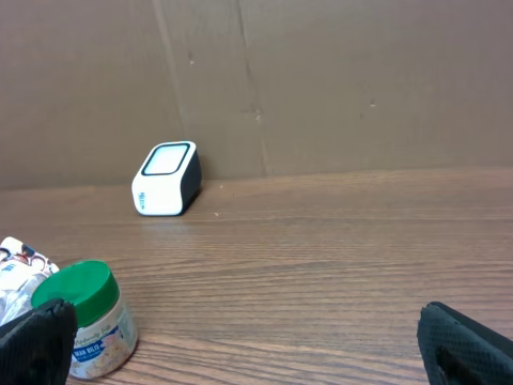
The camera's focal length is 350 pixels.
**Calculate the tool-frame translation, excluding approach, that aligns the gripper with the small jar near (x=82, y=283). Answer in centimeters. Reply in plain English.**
The gripper should go 14.8 cm to the left and 12.3 cm down.

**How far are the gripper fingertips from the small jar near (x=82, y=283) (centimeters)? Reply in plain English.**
Distance is 25.1 cm.

